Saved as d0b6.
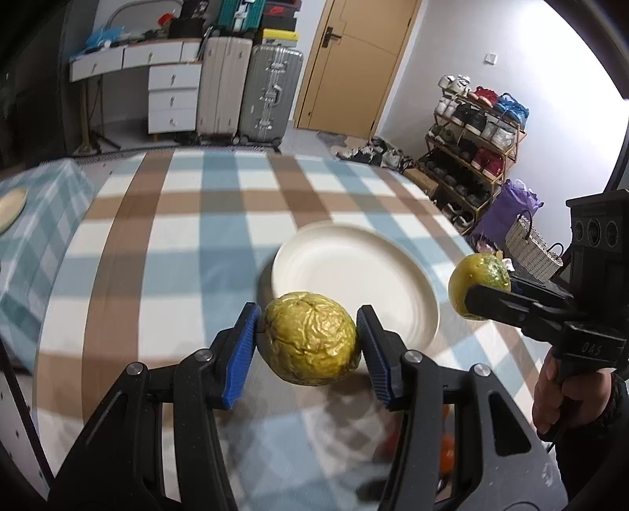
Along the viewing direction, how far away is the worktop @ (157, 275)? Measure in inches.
8.8
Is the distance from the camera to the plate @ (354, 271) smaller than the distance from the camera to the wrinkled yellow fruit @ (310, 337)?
No
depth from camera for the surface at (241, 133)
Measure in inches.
60.5
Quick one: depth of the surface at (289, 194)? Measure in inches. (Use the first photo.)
15.5
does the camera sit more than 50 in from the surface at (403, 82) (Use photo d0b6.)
Yes
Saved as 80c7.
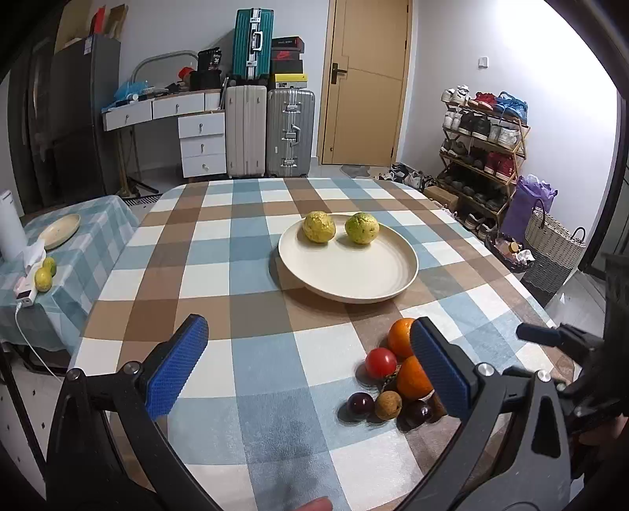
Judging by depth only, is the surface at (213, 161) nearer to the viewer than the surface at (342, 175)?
Yes
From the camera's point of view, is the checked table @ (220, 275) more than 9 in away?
Yes
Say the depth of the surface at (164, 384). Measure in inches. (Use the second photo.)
2.5
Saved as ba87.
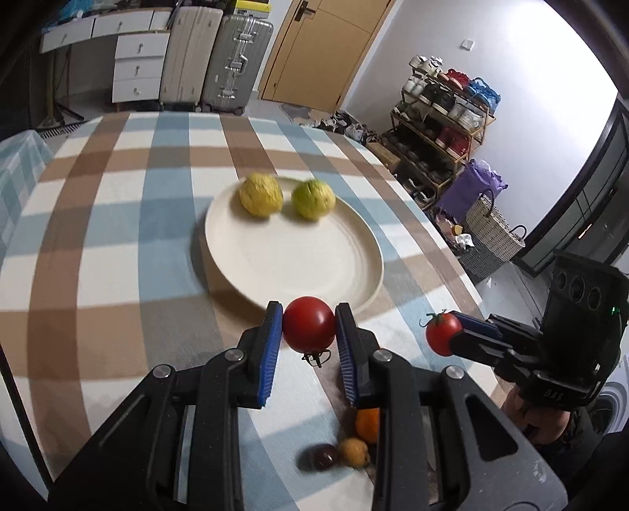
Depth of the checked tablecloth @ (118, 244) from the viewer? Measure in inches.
7.3
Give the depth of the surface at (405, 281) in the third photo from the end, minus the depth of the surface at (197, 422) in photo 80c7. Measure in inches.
6.1
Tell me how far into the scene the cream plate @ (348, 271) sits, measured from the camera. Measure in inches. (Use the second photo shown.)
13.0
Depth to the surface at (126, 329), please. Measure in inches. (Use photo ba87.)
5.7
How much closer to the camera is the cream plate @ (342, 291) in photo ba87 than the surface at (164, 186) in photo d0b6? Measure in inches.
3.1
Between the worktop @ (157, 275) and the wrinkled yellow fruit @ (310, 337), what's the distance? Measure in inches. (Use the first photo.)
8.2
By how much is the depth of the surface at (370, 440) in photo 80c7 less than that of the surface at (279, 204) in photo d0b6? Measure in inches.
8.6
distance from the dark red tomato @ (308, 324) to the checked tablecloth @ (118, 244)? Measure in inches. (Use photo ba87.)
8.1
